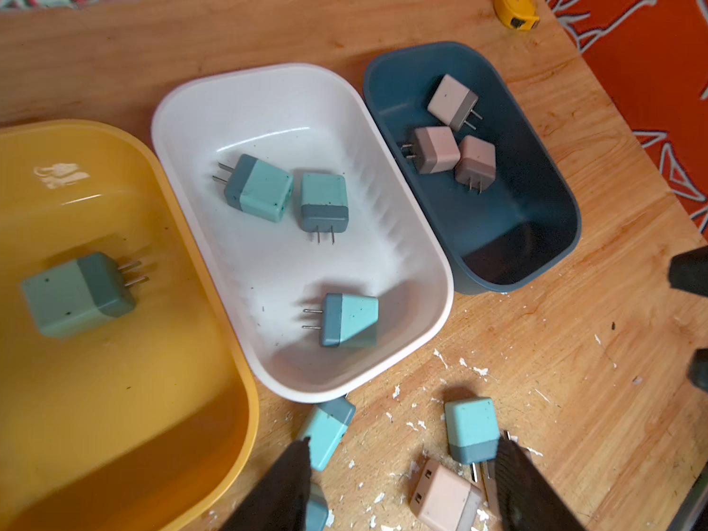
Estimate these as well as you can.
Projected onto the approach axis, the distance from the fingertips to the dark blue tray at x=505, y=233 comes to 29 centimetres.
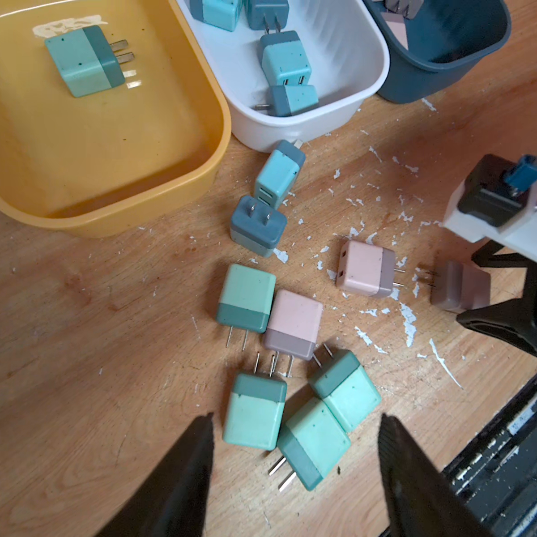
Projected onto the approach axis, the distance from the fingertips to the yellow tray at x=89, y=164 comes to 20 centimetres.
